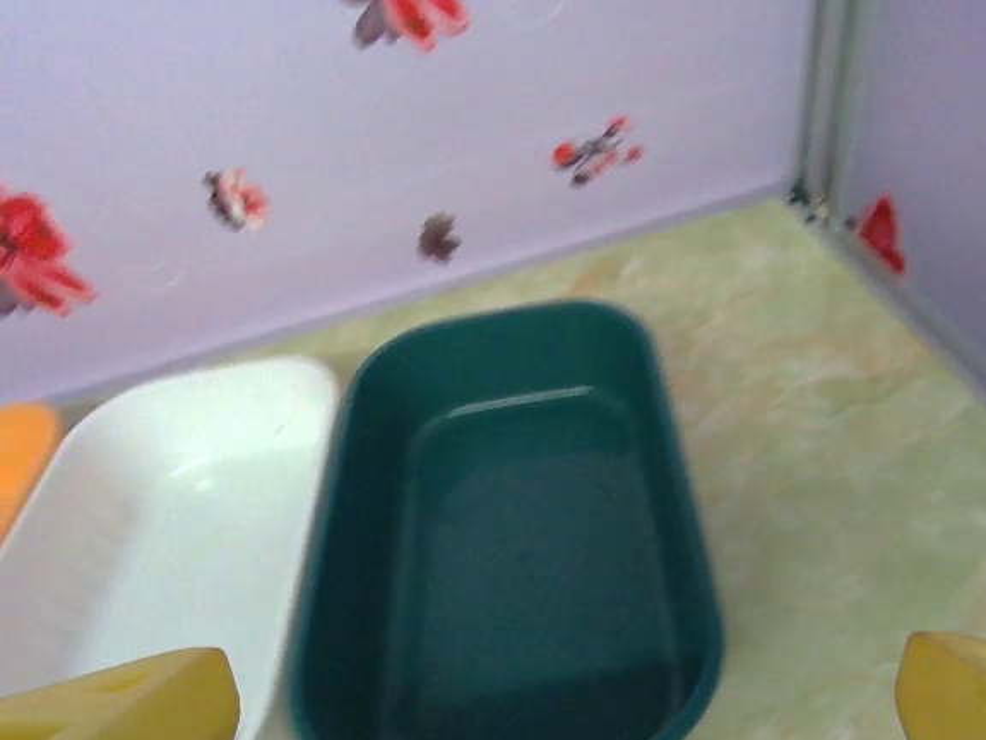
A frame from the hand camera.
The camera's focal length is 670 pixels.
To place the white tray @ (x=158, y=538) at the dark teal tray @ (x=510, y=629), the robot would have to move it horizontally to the right in the image.
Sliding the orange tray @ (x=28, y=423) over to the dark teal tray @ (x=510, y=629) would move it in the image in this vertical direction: down.
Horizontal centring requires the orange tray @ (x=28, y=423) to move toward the right.
